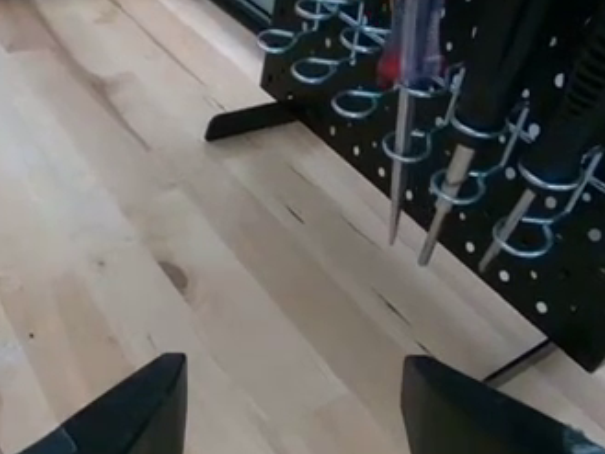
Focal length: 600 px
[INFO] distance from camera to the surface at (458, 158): 11.4 in
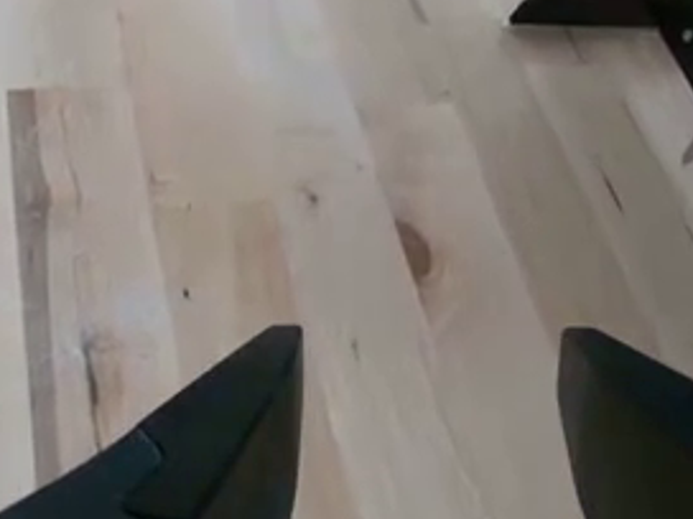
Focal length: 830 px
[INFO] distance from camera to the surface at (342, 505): 10.0 in
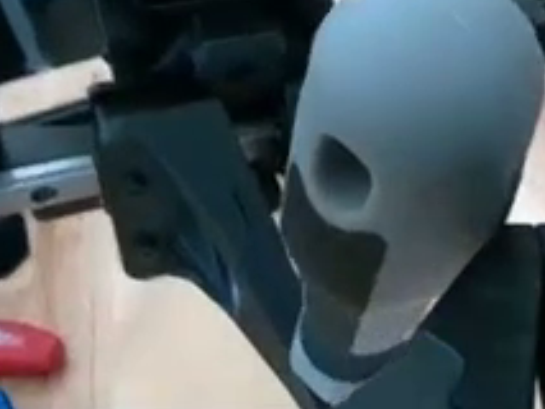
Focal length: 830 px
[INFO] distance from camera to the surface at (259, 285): 7.5 in
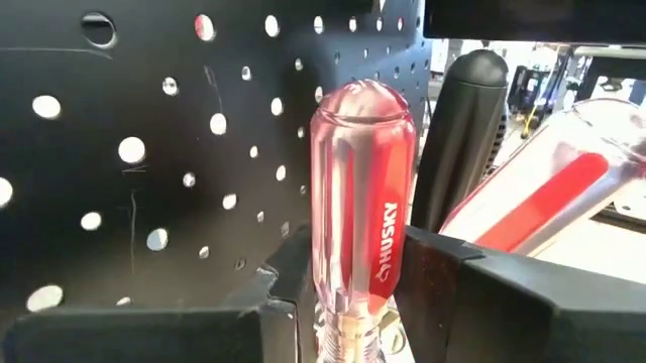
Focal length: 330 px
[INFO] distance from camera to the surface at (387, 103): 2.7 in
